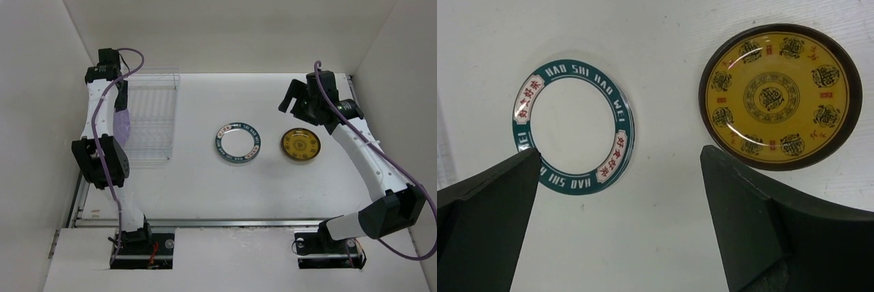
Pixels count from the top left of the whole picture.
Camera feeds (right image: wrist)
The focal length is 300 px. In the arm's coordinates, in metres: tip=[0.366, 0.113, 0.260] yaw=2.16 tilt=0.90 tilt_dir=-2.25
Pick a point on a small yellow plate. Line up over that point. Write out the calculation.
Small yellow plate: pixel (780, 96)
Going straight down, the gripper lands at: (696, 122)
Error right in the picture ≈ 0.090 m
Error up in the picture ≈ 0.029 m
Picture right, in the arm's axes = (cos(yaw), sin(yaw)) = (cos(2.16), sin(2.16)) = (-0.556, 0.831)
Picture up, in the arm's axes = (-sin(yaw), cos(yaw)) = (-0.831, -0.556)
Move = error right · picture right + error up · picture up = 0.090 · (-0.556, 0.831) + 0.029 · (-0.831, -0.556) = (-0.074, 0.059) m
Goal = tip + move = (0.366, 0.113) + (-0.074, 0.059) = (0.292, 0.172) m
Distance to move = √((-0.074)² + 0.059²) = 0.095 m
Lined up before moving (within 0.02 m)? 0.095 ≥ 0.02, so no
